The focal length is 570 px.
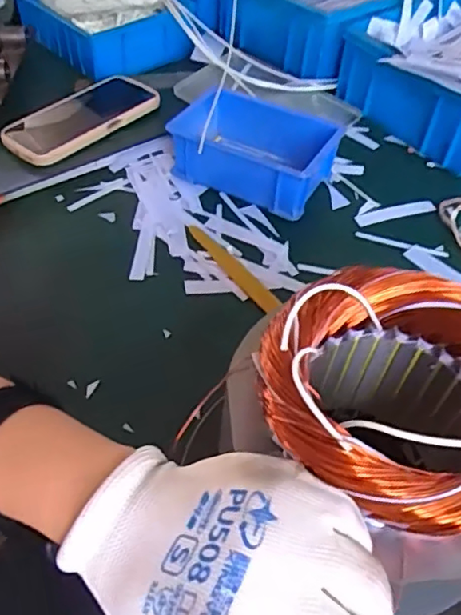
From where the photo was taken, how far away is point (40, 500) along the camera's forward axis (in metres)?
0.245

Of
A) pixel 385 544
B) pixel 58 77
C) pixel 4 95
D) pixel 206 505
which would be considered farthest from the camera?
pixel 58 77

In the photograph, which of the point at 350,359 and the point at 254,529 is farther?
the point at 350,359

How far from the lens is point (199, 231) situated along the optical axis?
0.513 metres

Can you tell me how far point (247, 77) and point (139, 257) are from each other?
0.299m

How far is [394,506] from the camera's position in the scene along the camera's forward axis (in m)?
0.210

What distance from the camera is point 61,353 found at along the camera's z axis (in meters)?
0.458

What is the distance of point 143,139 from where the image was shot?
0.608 meters

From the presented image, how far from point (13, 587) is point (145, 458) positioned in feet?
1.123

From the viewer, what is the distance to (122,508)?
22.3 centimetres

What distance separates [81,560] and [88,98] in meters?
0.549

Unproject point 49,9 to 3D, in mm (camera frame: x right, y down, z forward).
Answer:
(-227, -367, 693)

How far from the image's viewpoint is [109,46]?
0.655 m

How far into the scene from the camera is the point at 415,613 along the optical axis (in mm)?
280

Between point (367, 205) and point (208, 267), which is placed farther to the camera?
point (367, 205)

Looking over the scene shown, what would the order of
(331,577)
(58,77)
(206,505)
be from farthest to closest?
(58,77), (206,505), (331,577)

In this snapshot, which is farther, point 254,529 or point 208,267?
point 208,267

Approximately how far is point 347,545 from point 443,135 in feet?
1.594

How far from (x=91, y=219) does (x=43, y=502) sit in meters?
0.335

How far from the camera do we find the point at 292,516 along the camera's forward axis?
0.202 metres

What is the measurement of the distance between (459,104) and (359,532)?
45.2 cm

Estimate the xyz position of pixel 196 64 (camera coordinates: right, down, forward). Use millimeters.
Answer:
(-43, -289, 682)

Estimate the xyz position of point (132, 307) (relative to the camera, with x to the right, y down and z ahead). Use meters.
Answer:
(-0.083, 0.001, 0.466)
